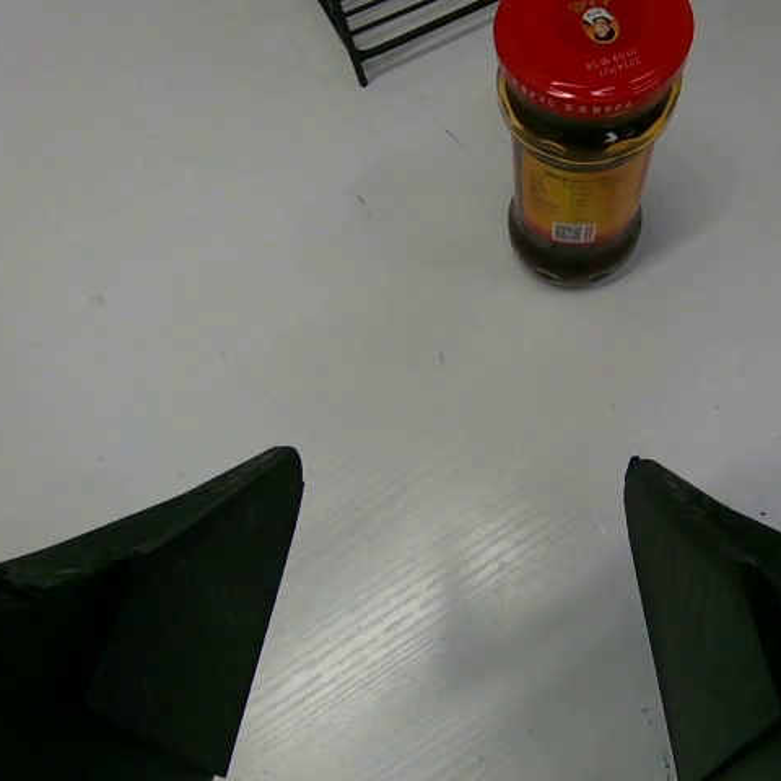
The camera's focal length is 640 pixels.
L/R offset to the rack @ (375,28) from the tips?
Answer:
For the rack: 6.4 cm to the left.
Are the gripper and the red lid aligned to within 4 cm? Reply YES or NO.
Answer:
NO
Along the approach vector, what's the offset from the TCP to the red lid?
Answer:
13.1 cm forward.
Along the approach direction, how far is the rack past the fingertips?
Answer:
Around 33.9 cm forward.
